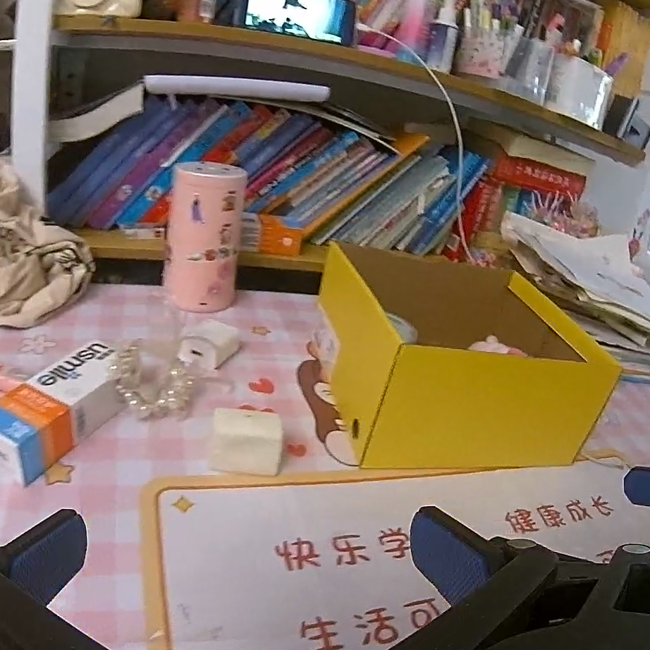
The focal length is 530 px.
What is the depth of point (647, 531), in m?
0.388
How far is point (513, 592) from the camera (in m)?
0.076
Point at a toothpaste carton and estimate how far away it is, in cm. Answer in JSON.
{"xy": [48, 408], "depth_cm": 36.5}
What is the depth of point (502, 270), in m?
0.558
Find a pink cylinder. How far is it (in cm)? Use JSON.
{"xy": [205, 237], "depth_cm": 55.3}
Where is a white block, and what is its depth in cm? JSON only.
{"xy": [246, 441], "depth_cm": 38.0}
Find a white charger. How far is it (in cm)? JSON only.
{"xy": [211, 345], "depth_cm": 49.6}
